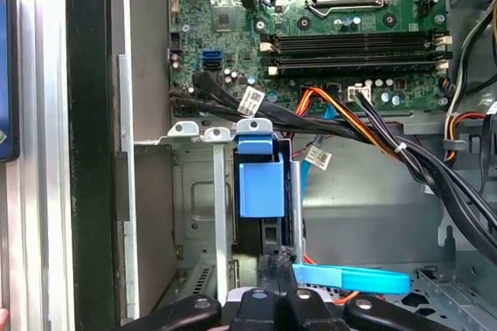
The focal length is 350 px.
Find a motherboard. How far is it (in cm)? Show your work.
Position in the image: (286, 7)
Edge pixels: (170, 17), (446, 17)
Size in the image = 446 - 170 = 276 px
Actual size: about 24.3 cm
Depth = focal length * actual size / size in the image = 350 * 24.3 / 276 = 30.8 cm
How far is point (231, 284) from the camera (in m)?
0.17
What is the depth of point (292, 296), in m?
0.11
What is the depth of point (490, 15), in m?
0.29
